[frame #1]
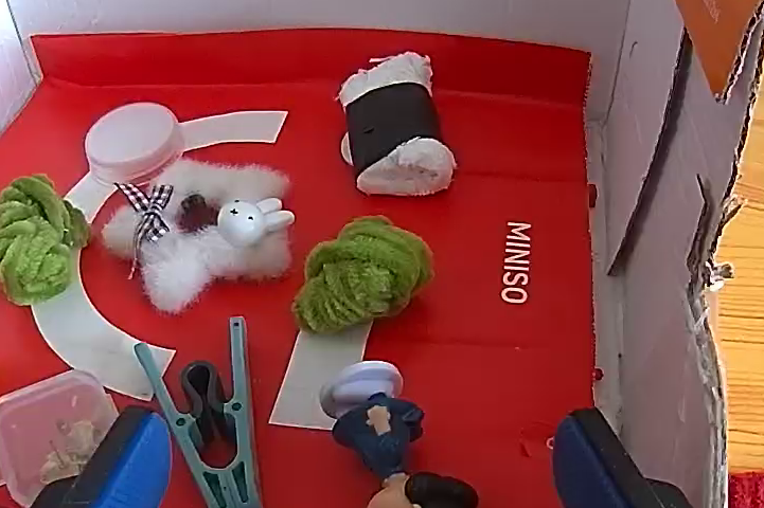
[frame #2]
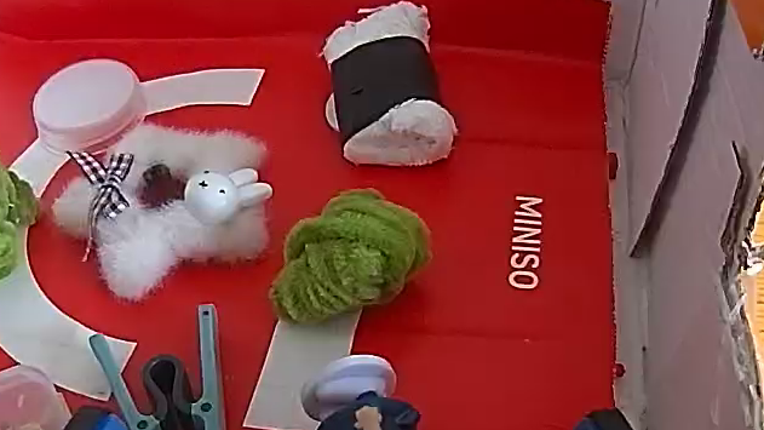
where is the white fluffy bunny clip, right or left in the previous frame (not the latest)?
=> Left.
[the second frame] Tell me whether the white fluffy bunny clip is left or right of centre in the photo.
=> Left.
